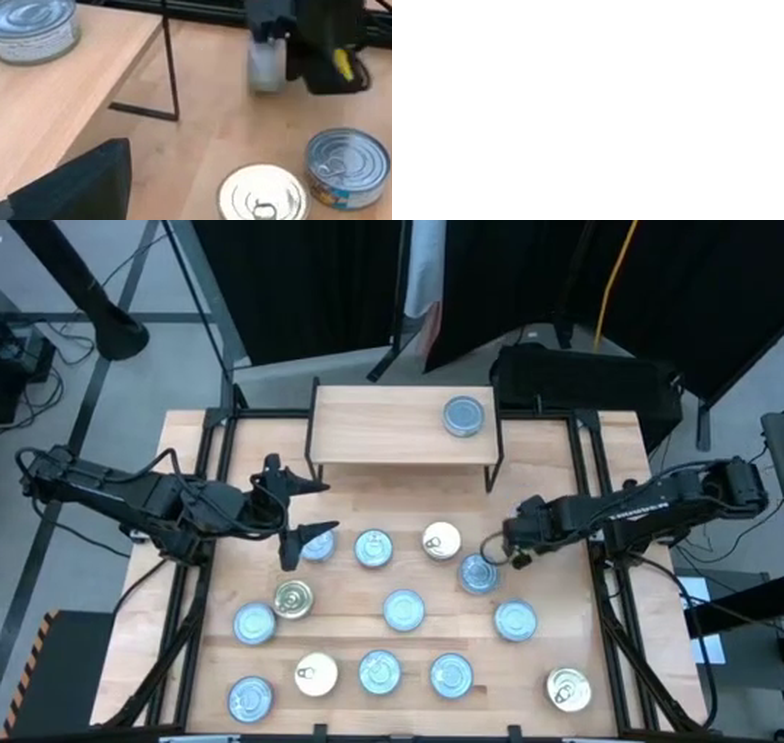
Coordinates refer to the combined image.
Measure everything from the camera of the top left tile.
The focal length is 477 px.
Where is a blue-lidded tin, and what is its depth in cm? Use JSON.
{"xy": [347, 168], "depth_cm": 48.1}
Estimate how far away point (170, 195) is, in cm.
49.7
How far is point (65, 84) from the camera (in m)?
0.41
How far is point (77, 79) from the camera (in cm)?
41.4
